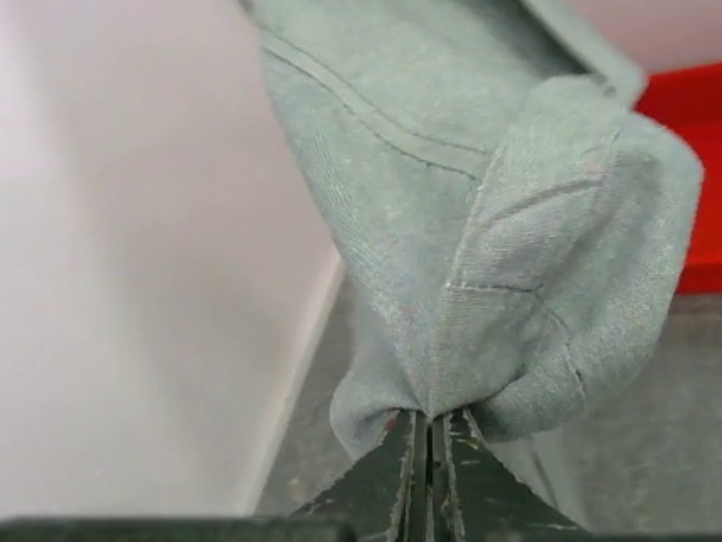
<question>Can you tell me whether the point at column 207, row 381 or the point at column 12, row 347 is closer to the camera?</question>
<answer>The point at column 12, row 347.</answer>
<question>Estimate the extra distance from the camera to the point at column 113, row 393 compared with the point at column 630, row 499.</question>
<answer>127 mm.</answer>
<question>What's the range from the camera to the point at column 446, row 460?</question>
<answer>98 mm.</answer>
